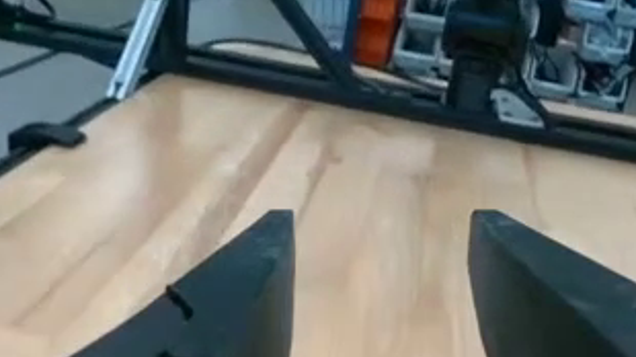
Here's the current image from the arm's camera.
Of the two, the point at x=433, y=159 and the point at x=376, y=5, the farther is the point at x=376, y=5.
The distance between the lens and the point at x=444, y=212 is twenty-two inches.
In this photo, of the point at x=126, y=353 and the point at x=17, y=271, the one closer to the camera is the point at x=126, y=353.
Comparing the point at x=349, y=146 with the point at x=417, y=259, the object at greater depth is the point at x=349, y=146.
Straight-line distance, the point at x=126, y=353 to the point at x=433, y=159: twenty-four inches.
